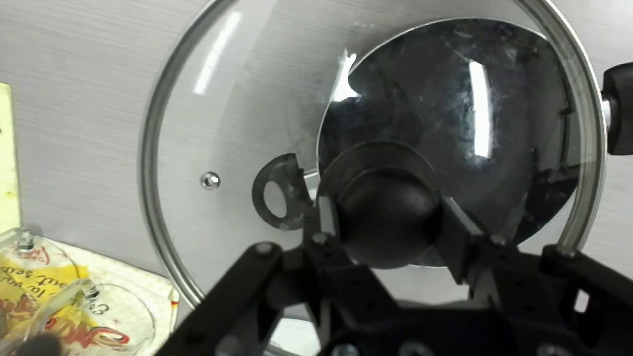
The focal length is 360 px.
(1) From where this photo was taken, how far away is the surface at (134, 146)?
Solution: 0.488 m
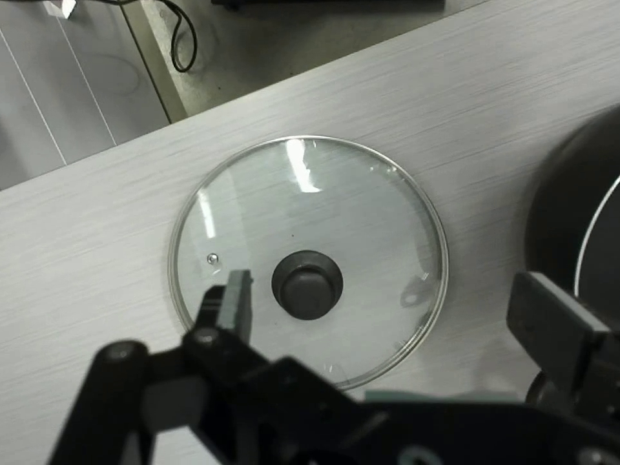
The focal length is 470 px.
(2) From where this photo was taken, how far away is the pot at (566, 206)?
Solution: 0.330 m
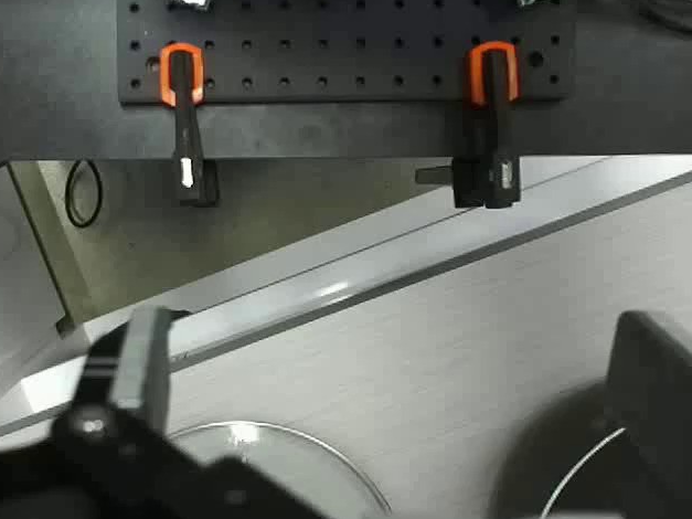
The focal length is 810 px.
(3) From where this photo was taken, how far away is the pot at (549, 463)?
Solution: 0.627 m
